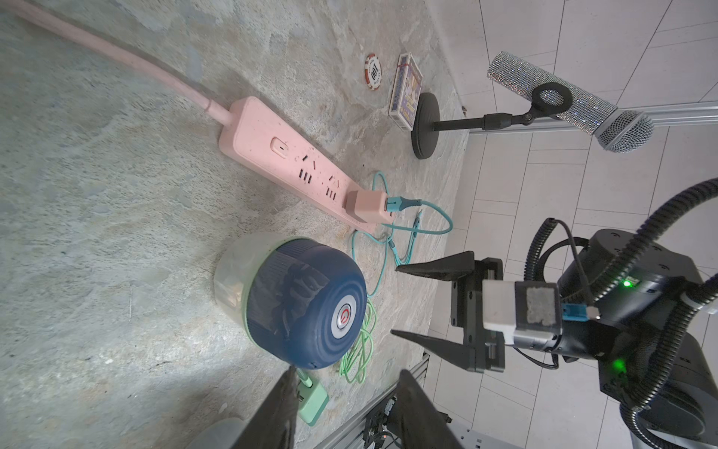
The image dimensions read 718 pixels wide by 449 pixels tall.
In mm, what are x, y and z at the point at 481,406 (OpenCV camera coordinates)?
(402, 480, 750)

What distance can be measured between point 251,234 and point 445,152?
57.2 cm

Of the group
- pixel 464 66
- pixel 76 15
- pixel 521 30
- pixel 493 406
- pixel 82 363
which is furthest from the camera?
pixel 493 406

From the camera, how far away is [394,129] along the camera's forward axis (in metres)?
0.413

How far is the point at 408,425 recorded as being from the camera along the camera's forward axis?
0.246ft

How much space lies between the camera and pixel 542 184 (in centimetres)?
71.6

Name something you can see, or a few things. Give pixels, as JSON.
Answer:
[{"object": "teal cable", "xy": [419, 210]}]

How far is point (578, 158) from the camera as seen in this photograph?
67.7 centimetres

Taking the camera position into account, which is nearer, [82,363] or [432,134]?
[82,363]

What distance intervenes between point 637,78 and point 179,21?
79.6 centimetres

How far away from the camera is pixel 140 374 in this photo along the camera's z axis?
181 millimetres

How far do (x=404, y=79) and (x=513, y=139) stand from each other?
571 millimetres

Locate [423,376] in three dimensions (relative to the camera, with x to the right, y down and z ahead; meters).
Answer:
(0.247, 0.433, 0.821)

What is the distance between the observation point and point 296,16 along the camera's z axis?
0.764 ft

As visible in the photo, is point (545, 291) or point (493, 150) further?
point (493, 150)

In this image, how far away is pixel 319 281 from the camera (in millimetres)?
157

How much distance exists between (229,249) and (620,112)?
1.636ft

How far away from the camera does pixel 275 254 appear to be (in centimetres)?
17.7
